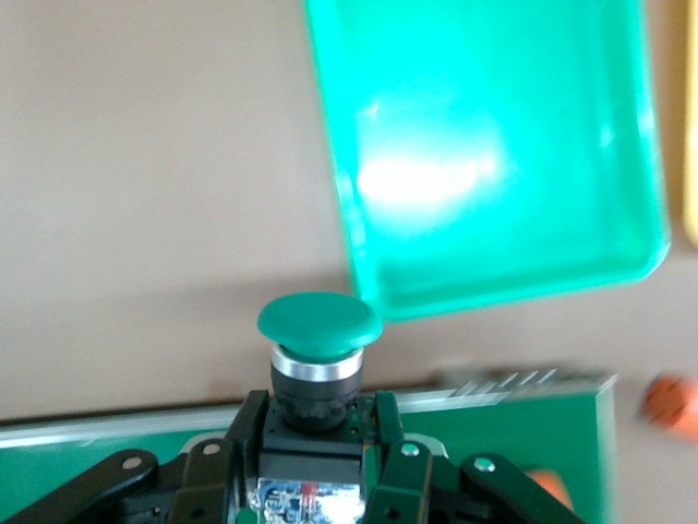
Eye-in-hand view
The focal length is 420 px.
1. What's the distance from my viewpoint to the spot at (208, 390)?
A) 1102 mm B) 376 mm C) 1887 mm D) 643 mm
B
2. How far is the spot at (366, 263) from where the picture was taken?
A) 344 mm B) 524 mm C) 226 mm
A
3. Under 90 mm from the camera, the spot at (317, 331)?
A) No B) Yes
A
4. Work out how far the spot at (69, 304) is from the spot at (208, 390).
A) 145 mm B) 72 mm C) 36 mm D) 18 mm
A
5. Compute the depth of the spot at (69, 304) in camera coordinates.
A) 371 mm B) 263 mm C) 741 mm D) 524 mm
A
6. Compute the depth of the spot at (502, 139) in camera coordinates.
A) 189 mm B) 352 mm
B
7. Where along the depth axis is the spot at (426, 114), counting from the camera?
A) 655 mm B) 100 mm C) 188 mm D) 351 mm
D
